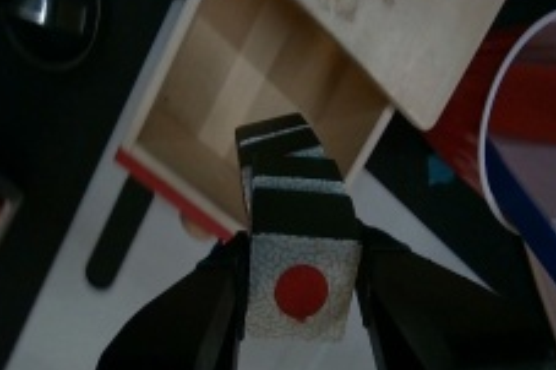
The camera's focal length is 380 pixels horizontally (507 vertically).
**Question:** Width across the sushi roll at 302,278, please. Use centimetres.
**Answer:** Around 3.4 centimetres, I'd say.

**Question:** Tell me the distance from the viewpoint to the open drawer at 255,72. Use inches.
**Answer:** Around 11.6 inches.

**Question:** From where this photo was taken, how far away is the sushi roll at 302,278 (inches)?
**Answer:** About 4.7 inches.

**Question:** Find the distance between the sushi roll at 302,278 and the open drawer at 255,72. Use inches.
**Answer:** Just about 7.9 inches.

